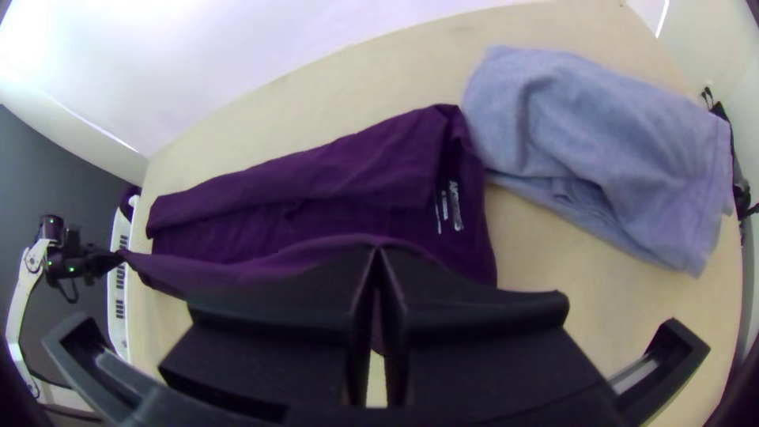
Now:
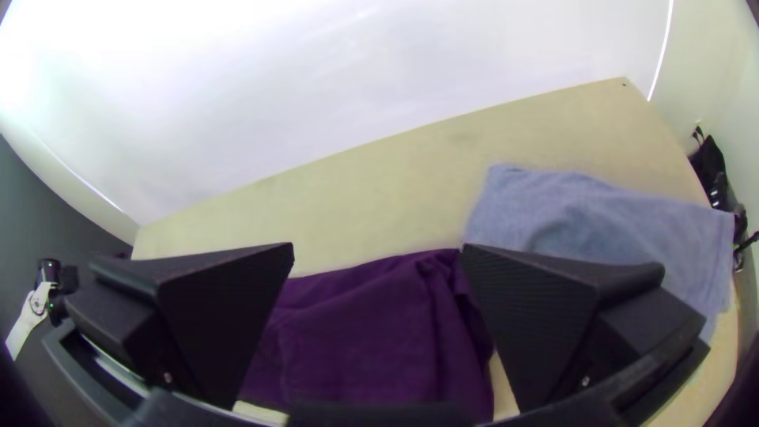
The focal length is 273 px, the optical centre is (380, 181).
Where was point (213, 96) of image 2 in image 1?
[227, 12]
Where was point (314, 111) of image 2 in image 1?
[324, 20]
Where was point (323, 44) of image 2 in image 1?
out of view
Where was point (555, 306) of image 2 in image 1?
on the gripper
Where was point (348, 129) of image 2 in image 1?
[357, 37]
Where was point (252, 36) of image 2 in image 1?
out of view
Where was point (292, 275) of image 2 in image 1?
[300, 153]
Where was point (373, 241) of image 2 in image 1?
[378, 113]
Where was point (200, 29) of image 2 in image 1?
out of view
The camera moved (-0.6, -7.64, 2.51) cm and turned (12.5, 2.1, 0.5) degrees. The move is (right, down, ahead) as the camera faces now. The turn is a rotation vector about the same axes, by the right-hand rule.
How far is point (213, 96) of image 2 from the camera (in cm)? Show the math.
Same point in image 1: (227, 12)
Lens distortion: too large to triangulate
Depth by eye: about 41.8 cm
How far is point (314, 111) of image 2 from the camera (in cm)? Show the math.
Same point in image 1: (324, 20)
Lens distortion: too large to triangulate
Depth by eye: about 47.4 cm
